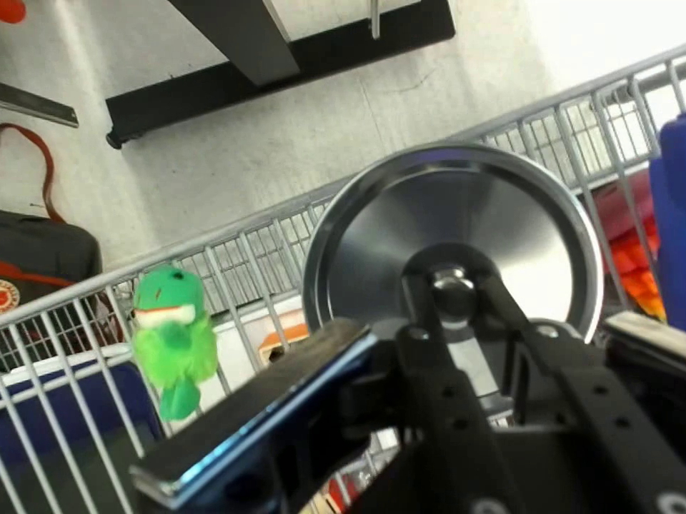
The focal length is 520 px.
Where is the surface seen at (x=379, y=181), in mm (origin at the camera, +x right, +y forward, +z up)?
(13, 186, 27)

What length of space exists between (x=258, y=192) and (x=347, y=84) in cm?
26.1

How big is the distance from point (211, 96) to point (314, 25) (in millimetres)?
231

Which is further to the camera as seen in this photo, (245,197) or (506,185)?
(245,197)

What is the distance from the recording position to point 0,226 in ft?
3.12

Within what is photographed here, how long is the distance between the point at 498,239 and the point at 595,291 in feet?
0.13

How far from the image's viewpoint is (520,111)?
0.915 ft

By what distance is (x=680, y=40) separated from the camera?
0.93 metres

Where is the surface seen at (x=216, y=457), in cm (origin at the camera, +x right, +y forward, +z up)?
(-2.1, 8.7, -3.3)

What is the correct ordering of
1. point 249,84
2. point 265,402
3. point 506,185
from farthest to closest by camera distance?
point 249,84
point 506,185
point 265,402

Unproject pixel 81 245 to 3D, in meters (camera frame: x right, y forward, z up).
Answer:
(-0.485, 0.999, 0.022)

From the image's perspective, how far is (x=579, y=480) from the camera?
0.274ft

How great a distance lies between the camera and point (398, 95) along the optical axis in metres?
0.97

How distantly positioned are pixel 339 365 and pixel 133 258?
1006mm

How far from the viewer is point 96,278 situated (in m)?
0.29

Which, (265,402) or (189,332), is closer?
(265,402)

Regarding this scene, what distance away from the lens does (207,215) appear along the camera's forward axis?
1017 mm

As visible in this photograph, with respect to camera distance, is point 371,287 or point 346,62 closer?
point 371,287

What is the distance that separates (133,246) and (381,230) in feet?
3.09

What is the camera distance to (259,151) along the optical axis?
0.99 meters

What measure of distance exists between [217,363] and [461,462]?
228 millimetres

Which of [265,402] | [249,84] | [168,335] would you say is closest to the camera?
[265,402]

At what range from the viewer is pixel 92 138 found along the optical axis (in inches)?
39.79
